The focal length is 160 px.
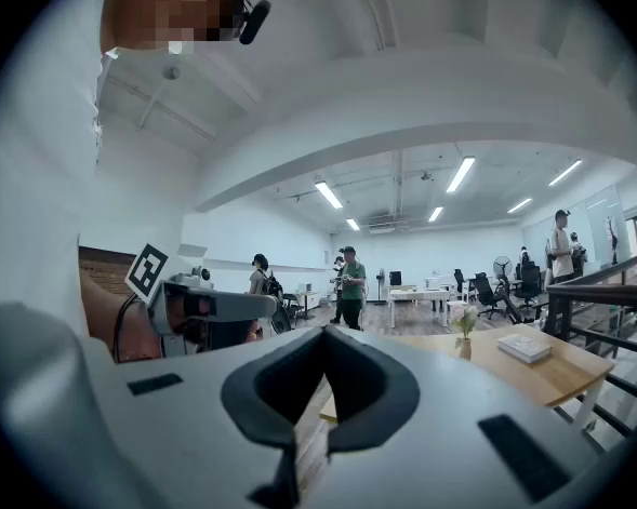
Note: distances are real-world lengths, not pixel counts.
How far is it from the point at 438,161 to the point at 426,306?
4203mm

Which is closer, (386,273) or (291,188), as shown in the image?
(291,188)

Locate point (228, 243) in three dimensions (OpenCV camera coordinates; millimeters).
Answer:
(-1605, -184, 2717)

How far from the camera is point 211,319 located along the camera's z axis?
0.161m

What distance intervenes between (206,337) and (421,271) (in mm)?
6457

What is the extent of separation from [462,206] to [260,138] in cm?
676.4

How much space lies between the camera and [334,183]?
3.642 m

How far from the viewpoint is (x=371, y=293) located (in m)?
5.961

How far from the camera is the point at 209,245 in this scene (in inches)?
92.71

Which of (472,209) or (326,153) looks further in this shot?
(472,209)

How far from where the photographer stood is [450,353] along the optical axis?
641 millimetres

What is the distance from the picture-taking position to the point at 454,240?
16.050 ft

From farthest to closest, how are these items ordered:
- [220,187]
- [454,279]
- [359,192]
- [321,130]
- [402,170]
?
[454,279] → [359,192] → [402,170] → [220,187] → [321,130]

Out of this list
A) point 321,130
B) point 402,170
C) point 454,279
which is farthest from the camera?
point 454,279

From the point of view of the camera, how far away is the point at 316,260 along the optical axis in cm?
557.7

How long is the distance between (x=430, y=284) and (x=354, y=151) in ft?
10.791

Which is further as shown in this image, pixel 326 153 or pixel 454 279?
pixel 454 279

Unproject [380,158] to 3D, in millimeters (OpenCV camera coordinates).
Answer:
(1183, -1860, 2734)

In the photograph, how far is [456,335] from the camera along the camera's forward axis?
82.5 cm

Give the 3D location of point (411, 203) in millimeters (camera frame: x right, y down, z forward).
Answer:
(3249, -1769, 5053)

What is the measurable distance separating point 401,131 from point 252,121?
1.672 m

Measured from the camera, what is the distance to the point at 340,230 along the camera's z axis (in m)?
6.496

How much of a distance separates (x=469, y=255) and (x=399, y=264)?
272.8 centimetres
